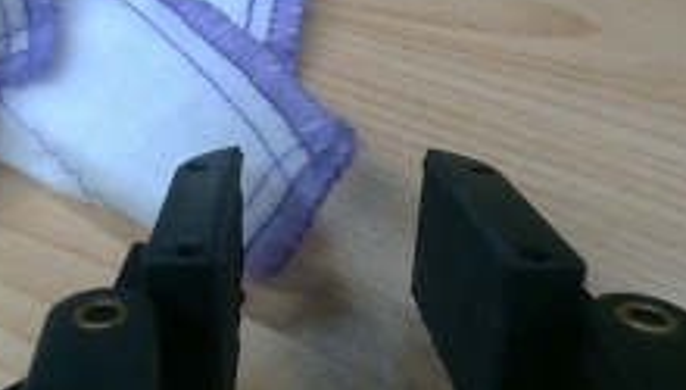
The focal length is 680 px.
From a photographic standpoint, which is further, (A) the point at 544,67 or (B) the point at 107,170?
(A) the point at 544,67

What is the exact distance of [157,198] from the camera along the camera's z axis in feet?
0.418

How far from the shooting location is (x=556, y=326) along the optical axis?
76 mm

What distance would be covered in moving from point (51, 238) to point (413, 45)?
0.091m

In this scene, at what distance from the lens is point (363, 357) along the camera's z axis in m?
0.122

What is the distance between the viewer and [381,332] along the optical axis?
124 mm

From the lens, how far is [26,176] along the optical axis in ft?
0.461

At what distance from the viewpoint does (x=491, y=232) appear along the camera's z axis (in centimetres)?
7.8

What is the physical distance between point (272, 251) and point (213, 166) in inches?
1.38

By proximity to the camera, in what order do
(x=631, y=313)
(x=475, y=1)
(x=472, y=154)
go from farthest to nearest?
1. (x=475, y=1)
2. (x=472, y=154)
3. (x=631, y=313)

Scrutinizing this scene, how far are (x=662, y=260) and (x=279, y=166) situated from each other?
0.072m

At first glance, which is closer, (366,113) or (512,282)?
(512,282)

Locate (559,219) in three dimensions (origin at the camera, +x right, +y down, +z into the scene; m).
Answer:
(0.041, 0.005, 0.136)

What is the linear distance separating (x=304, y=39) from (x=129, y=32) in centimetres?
4.2

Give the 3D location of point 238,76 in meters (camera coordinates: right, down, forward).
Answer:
(-0.021, -0.023, 0.132)

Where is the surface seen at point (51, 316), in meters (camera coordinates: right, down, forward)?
(-0.029, 0.012, 0.065)

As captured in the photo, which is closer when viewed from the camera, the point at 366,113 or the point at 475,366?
the point at 475,366

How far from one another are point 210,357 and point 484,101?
9.6 cm

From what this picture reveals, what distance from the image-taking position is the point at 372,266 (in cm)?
13.1

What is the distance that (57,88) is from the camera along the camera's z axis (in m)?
0.136

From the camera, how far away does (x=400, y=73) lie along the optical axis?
155mm

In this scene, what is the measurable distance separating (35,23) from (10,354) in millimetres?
67

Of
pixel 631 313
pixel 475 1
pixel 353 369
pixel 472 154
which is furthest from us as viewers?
pixel 475 1
